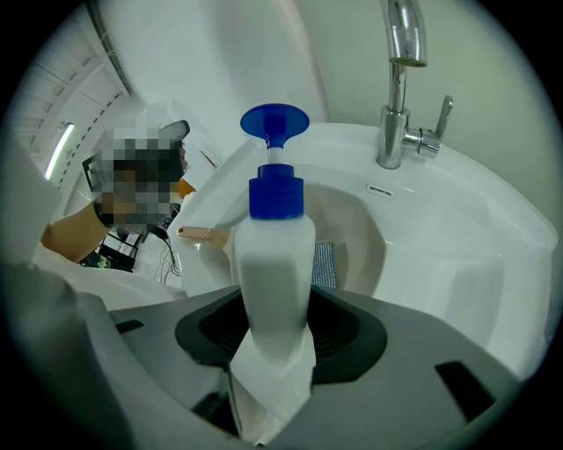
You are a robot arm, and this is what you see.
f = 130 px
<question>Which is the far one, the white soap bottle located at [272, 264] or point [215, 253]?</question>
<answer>Point [215, 253]</answer>
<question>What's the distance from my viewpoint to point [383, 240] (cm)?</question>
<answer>21.1 cm</answer>
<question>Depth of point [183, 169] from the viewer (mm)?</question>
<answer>200 mm</answer>
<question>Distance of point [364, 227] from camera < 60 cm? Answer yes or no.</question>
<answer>Yes</answer>
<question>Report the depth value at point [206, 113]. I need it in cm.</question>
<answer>60.3 cm</answer>
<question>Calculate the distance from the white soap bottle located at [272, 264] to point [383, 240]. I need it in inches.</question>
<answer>9.7 in</answer>
